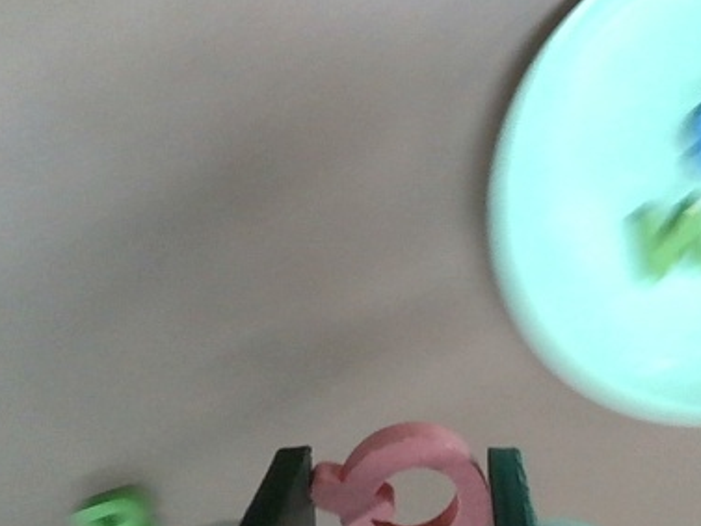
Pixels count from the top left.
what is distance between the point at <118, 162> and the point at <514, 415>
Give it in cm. 19.3
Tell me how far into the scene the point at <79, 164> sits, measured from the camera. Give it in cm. 27.8
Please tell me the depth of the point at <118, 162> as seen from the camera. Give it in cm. 27.8
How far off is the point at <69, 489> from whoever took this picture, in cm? 33.1
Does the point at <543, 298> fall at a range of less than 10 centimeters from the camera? no
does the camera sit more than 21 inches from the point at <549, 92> no
